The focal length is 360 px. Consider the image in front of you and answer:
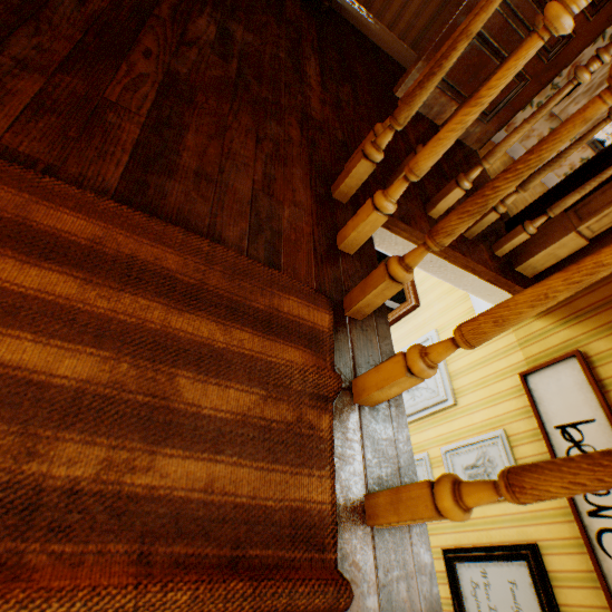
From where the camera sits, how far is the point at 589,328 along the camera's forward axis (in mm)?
2312

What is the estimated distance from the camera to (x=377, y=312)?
1431 millimetres

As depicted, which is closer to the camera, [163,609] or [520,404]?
[163,609]

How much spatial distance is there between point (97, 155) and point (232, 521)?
1.07 m

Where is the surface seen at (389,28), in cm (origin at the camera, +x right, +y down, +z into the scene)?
(87, -286, 379)

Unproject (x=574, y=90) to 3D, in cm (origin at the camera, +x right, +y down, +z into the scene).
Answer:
(313, -250, 420)

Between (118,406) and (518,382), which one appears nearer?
(118,406)

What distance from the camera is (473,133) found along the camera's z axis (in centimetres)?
370

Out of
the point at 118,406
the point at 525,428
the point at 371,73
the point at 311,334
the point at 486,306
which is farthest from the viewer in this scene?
the point at 371,73

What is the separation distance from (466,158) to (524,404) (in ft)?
7.79

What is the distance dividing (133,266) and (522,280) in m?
2.61

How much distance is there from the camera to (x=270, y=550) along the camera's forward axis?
0.74 metres

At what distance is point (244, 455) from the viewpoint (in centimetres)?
82

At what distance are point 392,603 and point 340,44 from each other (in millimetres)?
3784

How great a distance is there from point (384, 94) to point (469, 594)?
393cm

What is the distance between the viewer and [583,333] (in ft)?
7.64

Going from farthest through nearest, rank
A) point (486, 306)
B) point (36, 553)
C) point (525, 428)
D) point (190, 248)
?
point (486, 306), point (525, 428), point (190, 248), point (36, 553)

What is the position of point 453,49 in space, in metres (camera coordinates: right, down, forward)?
(0.51, -0.88, 1.26)

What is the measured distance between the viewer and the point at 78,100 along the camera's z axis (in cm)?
117

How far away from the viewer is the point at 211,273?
105 cm

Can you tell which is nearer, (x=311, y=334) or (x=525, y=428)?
(x=311, y=334)

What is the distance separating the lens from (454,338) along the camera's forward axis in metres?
0.87

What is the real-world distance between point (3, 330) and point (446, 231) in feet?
3.49
